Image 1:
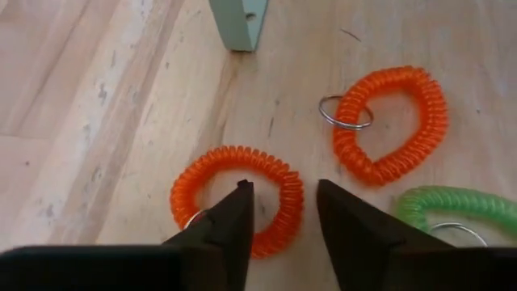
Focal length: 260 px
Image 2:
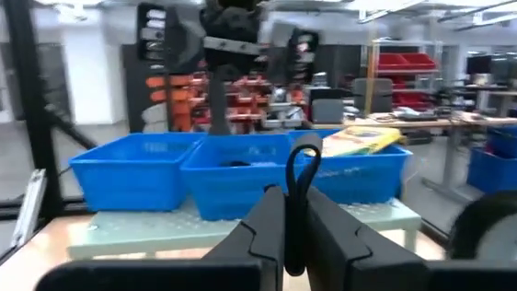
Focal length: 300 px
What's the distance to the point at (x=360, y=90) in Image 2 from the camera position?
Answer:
306.6 centimeters.
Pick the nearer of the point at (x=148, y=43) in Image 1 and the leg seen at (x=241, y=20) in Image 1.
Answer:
The leg seen at (x=241, y=20) in Image 1.
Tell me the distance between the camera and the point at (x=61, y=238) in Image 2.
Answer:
54.3 centimeters.
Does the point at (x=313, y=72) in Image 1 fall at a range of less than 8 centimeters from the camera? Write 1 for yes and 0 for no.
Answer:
0
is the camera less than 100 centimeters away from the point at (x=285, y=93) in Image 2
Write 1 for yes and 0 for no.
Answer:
0
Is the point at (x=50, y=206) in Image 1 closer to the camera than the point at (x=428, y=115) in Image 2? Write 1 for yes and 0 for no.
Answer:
1
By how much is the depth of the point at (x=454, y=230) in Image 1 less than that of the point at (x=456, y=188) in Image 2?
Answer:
265.4 centimeters.
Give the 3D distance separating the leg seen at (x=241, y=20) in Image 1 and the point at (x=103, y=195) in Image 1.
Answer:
10.3 centimeters.
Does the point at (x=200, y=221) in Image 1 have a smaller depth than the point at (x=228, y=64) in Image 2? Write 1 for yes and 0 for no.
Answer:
1
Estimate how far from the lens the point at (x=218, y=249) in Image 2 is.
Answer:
6.2 centimeters.
